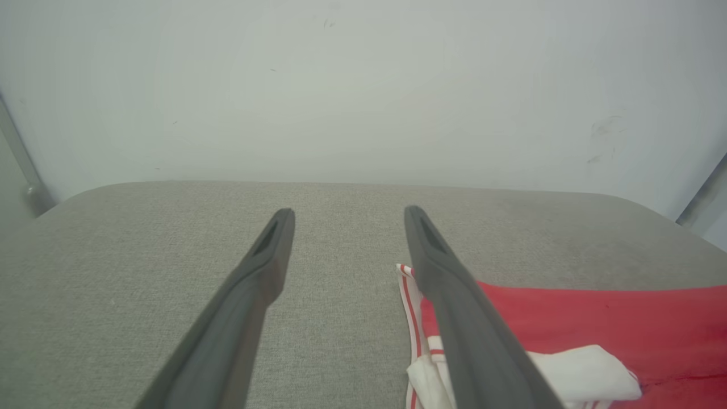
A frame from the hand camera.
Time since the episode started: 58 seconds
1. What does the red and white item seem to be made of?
Fabric
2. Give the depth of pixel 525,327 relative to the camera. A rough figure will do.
250 mm.
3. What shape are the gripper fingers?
They are long and narrow, tapering towards their tips.
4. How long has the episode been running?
58 seconds
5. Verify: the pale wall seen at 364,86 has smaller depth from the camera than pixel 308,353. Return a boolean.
False
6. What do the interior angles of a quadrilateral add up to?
The interior angles of a quadrilateral add up to 360 degrees.
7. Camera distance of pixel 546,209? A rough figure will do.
474 mm.
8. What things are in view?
Two gripper fingers, red and white cloth, a grey surface, a pale wall
